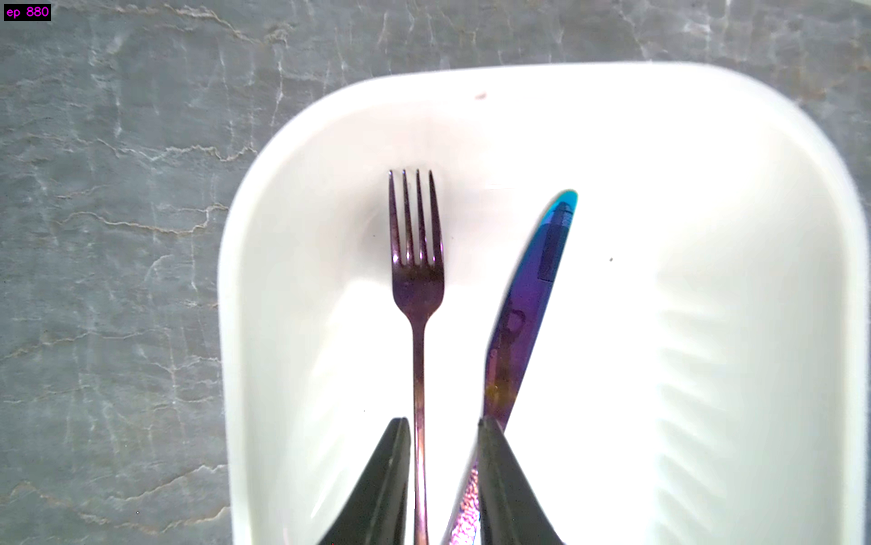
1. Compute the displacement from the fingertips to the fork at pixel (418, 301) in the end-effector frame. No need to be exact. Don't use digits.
left: zero inches / up: zero inches / forward: two inches
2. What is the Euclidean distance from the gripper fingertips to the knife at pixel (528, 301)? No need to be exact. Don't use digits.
three inches
